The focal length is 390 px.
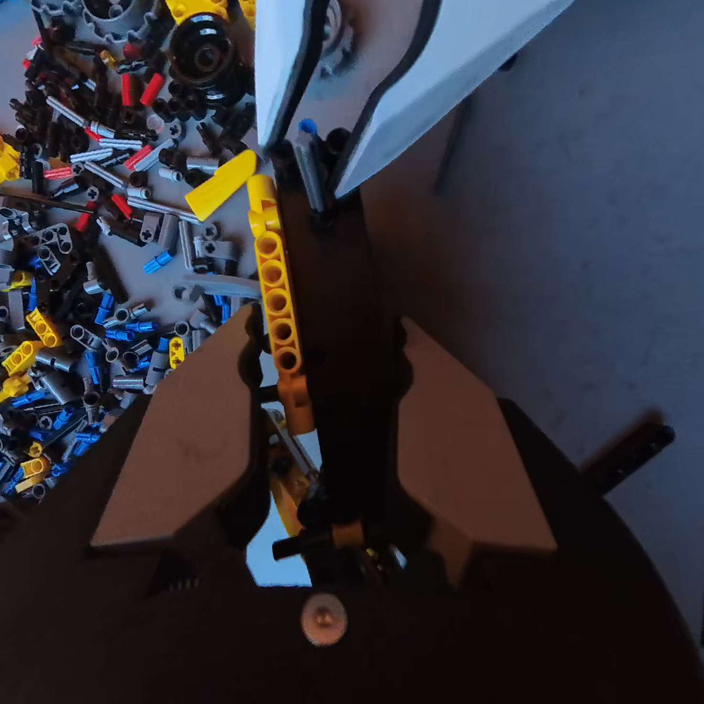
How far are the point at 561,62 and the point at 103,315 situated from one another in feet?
0.773

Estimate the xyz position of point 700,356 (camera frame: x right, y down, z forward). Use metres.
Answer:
(0.139, 0.002, 0.165)

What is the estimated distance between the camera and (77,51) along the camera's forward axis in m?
0.185

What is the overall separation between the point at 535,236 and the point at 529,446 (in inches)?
4.69

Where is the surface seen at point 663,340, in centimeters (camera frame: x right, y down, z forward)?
(12.6, -0.4, 16.6)

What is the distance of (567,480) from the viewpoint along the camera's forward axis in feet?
0.247

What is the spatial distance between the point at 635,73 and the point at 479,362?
5.27 inches

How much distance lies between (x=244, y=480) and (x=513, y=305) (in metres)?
0.141

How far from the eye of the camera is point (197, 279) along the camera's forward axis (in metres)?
0.173

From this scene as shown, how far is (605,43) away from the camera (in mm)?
168

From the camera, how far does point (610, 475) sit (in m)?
0.160

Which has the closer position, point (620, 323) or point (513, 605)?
point (513, 605)

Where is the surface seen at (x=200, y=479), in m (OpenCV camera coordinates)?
(-0.029, 0.024, 0.071)

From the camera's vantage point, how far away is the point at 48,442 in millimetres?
184

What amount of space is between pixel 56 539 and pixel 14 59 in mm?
262

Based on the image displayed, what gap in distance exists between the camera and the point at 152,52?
18.4 cm

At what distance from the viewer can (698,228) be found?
165 millimetres

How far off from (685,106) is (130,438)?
232 millimetres

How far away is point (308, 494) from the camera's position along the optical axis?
4.21 inches
